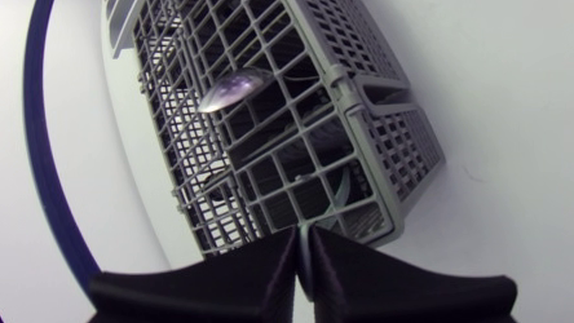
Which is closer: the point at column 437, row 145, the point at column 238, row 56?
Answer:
the point at column 238, row 56
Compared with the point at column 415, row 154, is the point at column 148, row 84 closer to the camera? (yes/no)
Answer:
no
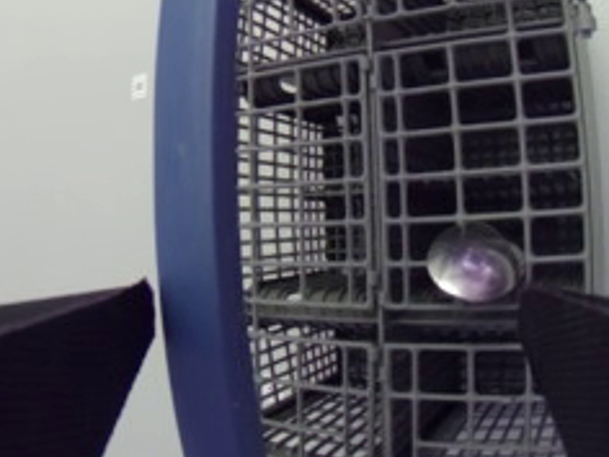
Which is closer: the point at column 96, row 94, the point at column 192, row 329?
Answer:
the point at column 192, row 329
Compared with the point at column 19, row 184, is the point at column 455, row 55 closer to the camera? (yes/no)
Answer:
yes
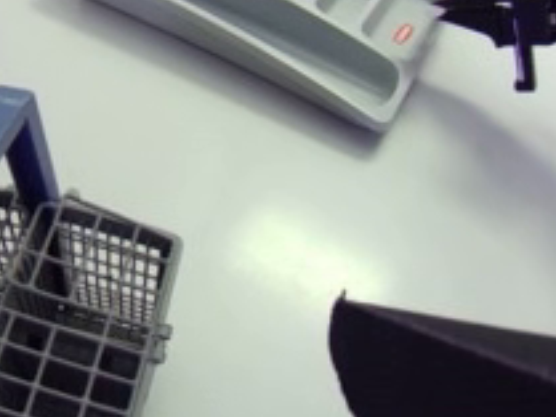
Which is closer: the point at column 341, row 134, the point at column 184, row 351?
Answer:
the point at column 184, row 351
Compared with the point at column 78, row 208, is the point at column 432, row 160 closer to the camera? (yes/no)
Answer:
no
